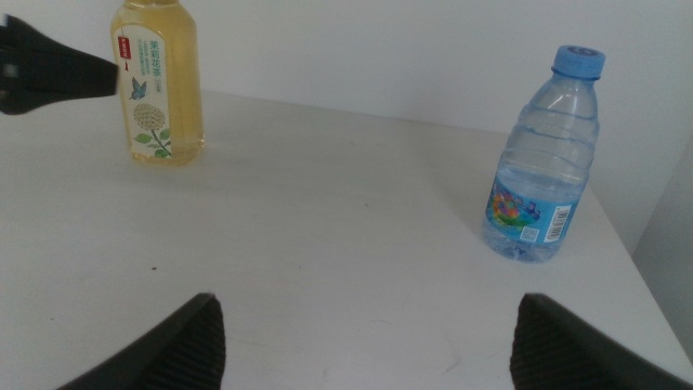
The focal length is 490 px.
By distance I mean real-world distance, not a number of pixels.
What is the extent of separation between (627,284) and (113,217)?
1.372 ft

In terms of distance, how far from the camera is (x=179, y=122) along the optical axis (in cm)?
45.1

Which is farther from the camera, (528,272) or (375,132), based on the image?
(375,132)

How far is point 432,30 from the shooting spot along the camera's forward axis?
0.57 meters

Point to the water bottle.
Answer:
(538, 163)

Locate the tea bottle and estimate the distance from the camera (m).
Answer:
(159, 80), 0.416 m

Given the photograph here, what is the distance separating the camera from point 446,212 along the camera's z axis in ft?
1.50

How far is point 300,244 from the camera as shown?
39.6 cm

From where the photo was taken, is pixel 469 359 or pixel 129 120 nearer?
pixel 469 359

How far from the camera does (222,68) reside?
2.076 ft

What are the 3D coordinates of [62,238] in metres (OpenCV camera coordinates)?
(-0.214, 0.033, 0.371)

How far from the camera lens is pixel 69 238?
0.37 meters

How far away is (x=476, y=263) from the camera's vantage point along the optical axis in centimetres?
39.7

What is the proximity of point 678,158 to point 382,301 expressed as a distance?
1.572 feet

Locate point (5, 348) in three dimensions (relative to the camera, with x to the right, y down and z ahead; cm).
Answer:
(-19.8, 8.9, 28.4)

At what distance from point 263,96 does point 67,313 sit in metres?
0.40

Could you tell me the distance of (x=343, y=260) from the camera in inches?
15.14

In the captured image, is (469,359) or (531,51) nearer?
(469,359)

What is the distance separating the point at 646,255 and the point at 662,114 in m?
0.19
